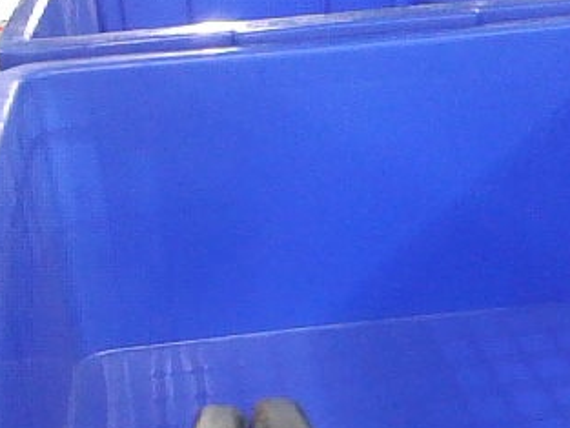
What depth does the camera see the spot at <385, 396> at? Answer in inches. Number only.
17.5
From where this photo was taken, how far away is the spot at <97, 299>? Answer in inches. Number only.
18.8
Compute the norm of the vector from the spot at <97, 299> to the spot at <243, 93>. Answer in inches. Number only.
5.4
